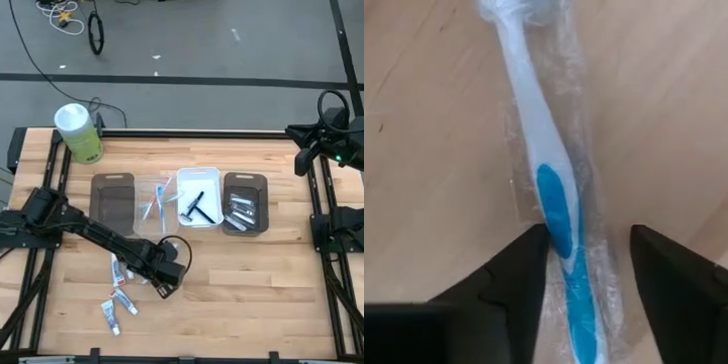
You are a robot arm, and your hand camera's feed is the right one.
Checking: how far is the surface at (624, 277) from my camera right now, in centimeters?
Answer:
10.8 centimeters.
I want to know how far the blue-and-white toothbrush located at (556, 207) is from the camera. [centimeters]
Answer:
9.8 centimeters.
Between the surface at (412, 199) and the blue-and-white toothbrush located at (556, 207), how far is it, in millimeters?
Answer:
45 millimeters.
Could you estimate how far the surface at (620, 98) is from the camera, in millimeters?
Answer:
95 millimeters.
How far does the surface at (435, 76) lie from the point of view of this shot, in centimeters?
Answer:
9.4 centimeters.
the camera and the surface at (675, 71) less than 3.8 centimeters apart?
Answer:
Nope.
